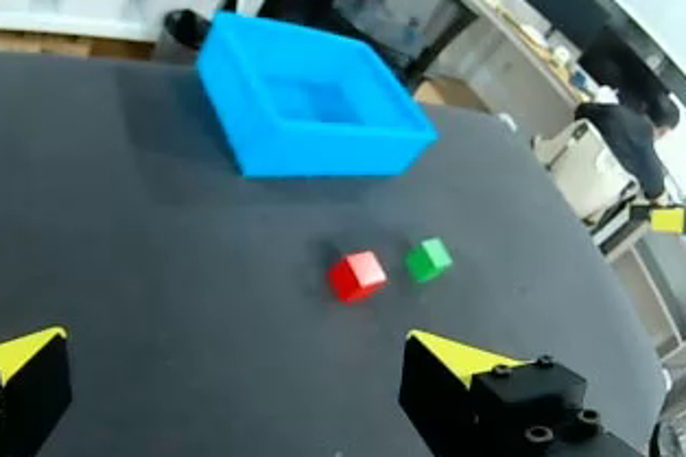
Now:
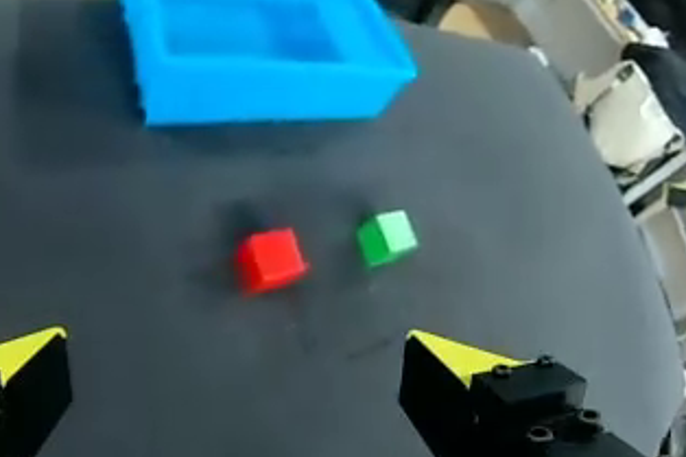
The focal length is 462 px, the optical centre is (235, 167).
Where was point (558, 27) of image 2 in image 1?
[514, 95]
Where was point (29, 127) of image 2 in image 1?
[149, 170]
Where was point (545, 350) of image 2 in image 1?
[545, 352]
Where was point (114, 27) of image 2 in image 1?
[194, 93]
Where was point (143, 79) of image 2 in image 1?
[228, 134]
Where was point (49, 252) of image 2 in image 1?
[188, 270]
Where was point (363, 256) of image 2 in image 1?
[408, 275]
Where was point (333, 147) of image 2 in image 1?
[372, 194]
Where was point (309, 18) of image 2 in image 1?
[335, 90]
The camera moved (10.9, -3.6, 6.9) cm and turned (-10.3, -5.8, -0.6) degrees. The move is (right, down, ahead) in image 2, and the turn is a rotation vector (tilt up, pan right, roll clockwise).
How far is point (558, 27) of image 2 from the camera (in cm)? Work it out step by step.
Same point in image 1: (514, 95)
Lens distortion: too large to triangulate
Depth ≈ 247.4 cm
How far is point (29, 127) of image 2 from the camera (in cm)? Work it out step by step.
Same point in image 1: (149, 170)
Lens distortion: too large to triangulate
Depth ≈ 29.2 cm
